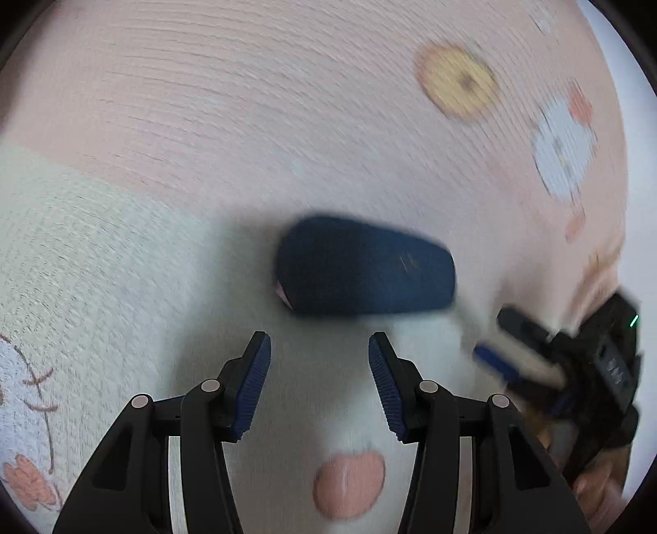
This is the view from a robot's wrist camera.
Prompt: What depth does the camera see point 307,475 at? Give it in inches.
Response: 4.4 in.

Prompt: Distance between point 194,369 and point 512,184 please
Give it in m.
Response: 0.297 m.

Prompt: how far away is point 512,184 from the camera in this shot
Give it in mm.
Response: 187 mm.

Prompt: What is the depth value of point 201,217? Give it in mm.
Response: 152 mm.

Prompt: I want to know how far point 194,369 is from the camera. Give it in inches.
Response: 4.4 in.

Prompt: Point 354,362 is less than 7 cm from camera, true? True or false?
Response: False.

